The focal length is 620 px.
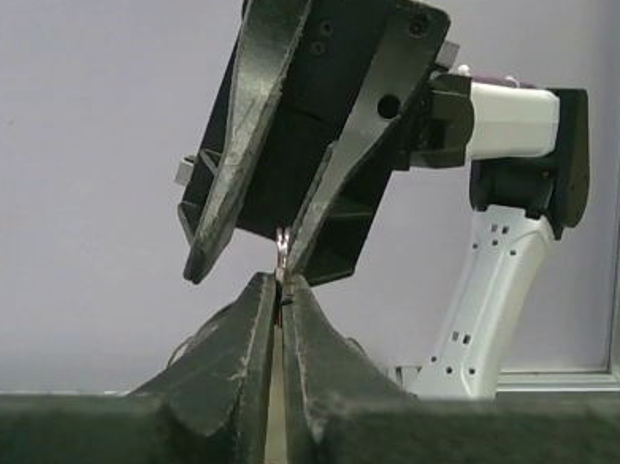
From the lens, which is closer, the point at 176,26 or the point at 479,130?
the point at 479,130

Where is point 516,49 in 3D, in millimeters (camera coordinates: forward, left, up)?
(706, -236, 209)

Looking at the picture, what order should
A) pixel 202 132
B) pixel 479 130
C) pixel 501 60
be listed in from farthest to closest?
pixel 202 132 → pixel 501 60 → pixel 479 130

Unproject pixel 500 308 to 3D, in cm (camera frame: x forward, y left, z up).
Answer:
(51.3, -15.6, -6.2)

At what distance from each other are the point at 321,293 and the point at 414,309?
5.04 inches

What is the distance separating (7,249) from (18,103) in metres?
0.213

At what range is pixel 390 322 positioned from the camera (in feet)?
2.798

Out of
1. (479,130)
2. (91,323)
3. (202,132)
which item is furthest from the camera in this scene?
(91,323)

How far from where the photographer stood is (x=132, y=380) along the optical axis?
915 millimetres

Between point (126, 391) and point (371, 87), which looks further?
point (126, 391)

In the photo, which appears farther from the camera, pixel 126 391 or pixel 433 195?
pixel 126 391

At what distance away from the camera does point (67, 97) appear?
2.553 feet

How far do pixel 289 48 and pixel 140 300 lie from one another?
72.4 cm

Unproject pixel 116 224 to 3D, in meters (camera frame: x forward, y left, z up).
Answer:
(0.835, 0.265, 0.011)

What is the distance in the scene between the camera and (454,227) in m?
0.799

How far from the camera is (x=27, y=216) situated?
84.1 centimetres

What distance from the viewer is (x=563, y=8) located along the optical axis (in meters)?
0.686

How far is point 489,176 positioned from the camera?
1.824 feet

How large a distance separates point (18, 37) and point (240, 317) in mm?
780

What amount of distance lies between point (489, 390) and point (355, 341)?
0.370 m

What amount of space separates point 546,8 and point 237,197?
63.2 cm

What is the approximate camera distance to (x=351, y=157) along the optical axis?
0.194 m

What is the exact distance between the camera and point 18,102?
78.5 cm
